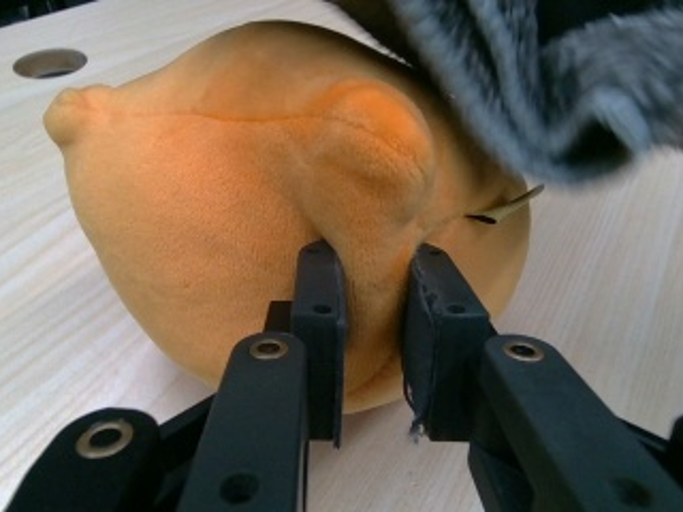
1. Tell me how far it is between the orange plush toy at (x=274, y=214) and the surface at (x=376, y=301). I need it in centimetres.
2.9
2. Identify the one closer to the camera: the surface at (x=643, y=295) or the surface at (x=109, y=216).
surface at (x=109, y=216)
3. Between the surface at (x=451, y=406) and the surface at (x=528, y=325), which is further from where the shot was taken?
surface at (x=528, y=325)
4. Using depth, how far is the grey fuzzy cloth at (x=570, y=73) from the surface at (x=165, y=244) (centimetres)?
9.4
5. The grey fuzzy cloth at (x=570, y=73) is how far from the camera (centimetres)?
9.6
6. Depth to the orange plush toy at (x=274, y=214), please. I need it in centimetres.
9.9
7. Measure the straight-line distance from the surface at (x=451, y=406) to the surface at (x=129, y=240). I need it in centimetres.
7.7
